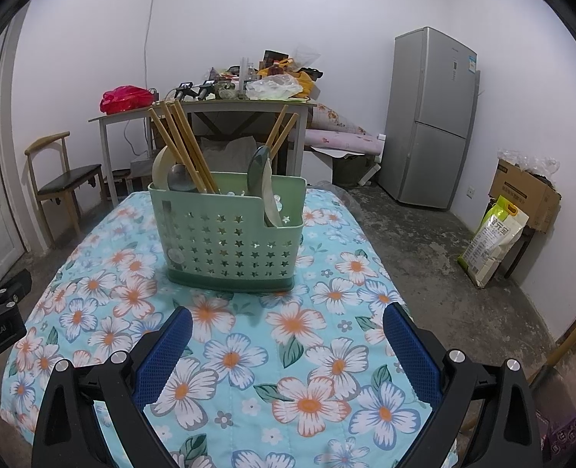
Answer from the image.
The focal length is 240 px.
In this picture, how far from the camera is point (441, 292)? Measure in cm.
Answer: Around 101.4 cm.
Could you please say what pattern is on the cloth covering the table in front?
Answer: A floral pattern
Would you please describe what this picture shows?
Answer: A gripper with blue-padded fingers faces a table with a flowery cloth and a green basket of utensils, with a grey fridge and a cluttered table in the room behind.
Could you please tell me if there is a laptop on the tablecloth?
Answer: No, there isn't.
Quick sanity check: the floral tablecloth at (250, 373) more than 8.2 cm out from the camera? Answer yes or no.
Answer: Yes.
